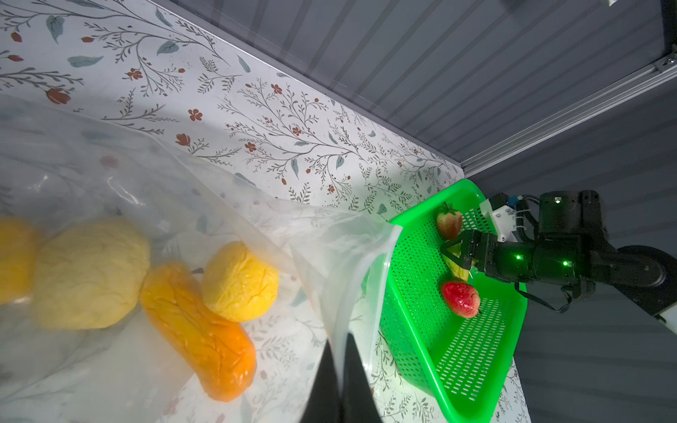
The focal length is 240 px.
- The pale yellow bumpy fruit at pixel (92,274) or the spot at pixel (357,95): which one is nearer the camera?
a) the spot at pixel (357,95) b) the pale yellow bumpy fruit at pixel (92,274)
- b
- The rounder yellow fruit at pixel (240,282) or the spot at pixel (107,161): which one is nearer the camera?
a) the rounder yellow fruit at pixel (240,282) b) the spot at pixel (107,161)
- a
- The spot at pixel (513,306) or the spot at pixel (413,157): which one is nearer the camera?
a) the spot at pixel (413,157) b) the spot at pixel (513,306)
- b
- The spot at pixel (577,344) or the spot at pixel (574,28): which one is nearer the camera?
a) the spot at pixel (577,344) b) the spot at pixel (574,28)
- b
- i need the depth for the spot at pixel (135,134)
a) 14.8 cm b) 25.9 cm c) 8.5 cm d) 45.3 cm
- b
